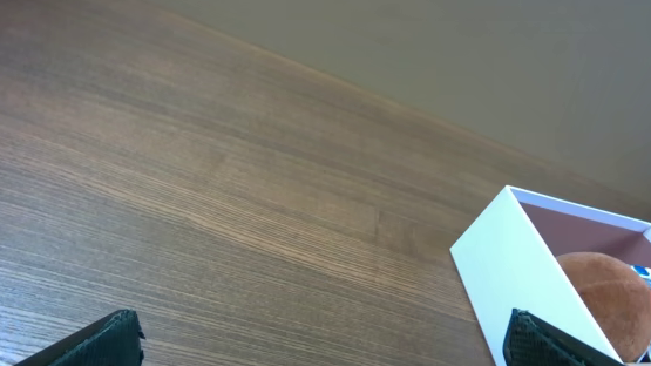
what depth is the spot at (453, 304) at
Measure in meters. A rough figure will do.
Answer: ~0.33 meters
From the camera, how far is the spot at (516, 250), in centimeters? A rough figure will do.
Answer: ~30 centimeters
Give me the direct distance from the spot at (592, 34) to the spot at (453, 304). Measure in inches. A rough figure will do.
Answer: ~18 inches
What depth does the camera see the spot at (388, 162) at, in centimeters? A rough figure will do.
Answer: ~47 centimeters
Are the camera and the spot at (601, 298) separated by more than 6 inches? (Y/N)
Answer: Y
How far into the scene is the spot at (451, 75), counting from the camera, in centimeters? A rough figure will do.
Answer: ~59 centimeters
